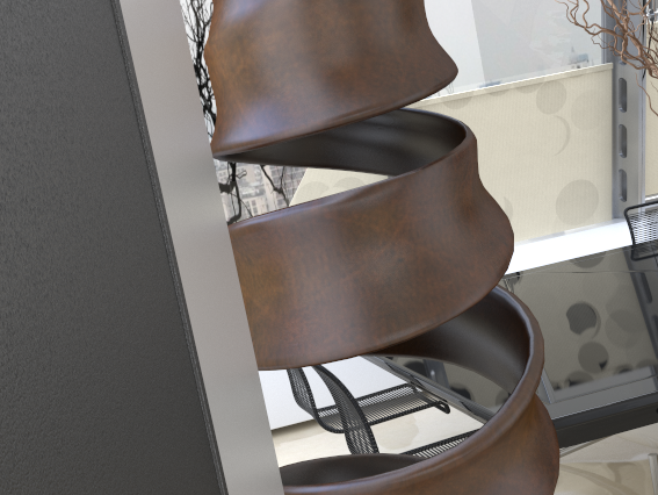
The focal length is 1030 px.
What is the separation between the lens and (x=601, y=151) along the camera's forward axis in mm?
6705

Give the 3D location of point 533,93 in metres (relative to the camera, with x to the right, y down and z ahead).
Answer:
(1.25, -0.94, 6.43)

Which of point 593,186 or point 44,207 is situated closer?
point 44,207

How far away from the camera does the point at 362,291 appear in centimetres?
140

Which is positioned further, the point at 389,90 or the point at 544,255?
the point at 544,255

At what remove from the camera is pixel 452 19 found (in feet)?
20.3

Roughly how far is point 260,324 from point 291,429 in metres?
4.64

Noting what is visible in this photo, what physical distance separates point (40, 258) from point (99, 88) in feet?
0.50

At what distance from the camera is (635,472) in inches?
168

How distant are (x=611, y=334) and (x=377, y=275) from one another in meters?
2.28

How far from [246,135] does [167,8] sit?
1.86ft

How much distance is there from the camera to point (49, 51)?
392mm

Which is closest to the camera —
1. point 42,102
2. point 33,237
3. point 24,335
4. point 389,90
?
point 24,335

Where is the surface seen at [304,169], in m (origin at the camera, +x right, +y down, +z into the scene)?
(-0.15, -0.47, 6.23)

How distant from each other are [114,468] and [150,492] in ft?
0.16

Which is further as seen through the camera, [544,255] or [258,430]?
[544,255]

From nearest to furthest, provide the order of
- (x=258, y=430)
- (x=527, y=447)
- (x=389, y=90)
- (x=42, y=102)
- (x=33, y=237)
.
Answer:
(x=33, y=237)
(x=42, y=102)
(x=258, y=430)
(x=389, y=90)
(x=527, y=447)

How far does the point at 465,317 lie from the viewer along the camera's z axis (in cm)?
175

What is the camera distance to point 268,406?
587 cm

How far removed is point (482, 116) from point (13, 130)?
6188mm

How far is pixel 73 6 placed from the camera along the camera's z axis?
45 centimetres

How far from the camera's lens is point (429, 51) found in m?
1.49

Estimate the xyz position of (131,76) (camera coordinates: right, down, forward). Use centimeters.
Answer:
(-10, -9, 53)
